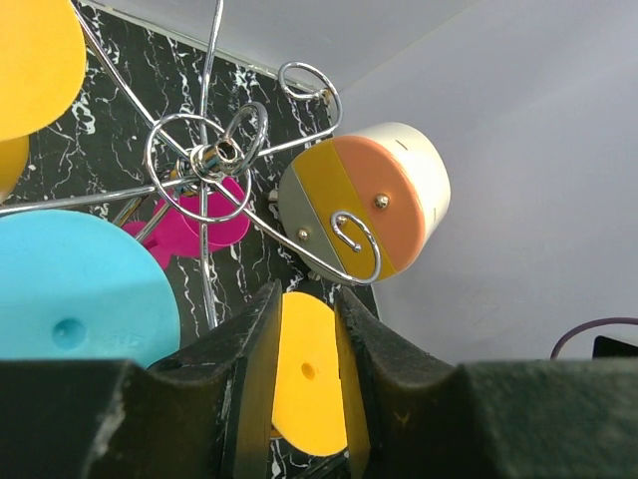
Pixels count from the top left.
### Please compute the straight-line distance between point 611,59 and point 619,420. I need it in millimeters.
764

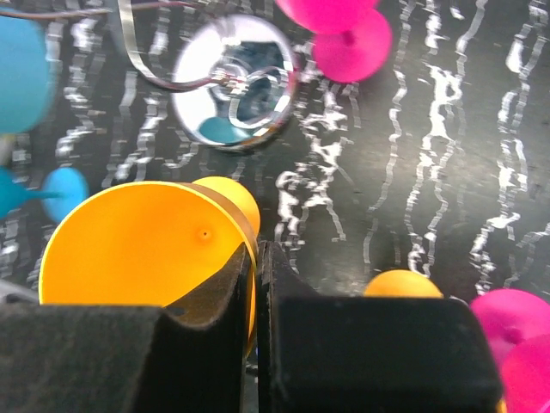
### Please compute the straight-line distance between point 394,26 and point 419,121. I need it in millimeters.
94

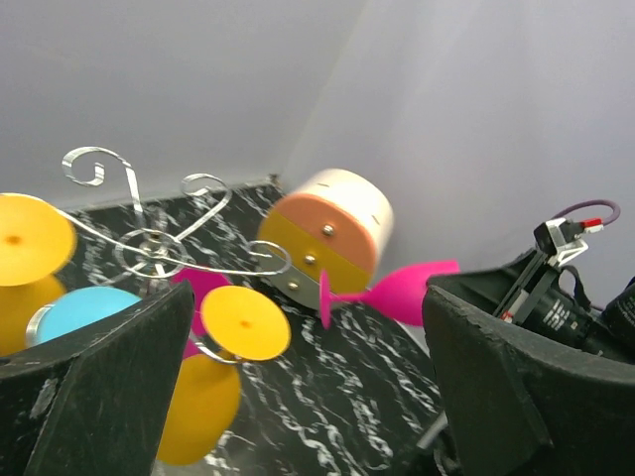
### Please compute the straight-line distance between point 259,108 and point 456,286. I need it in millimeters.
672

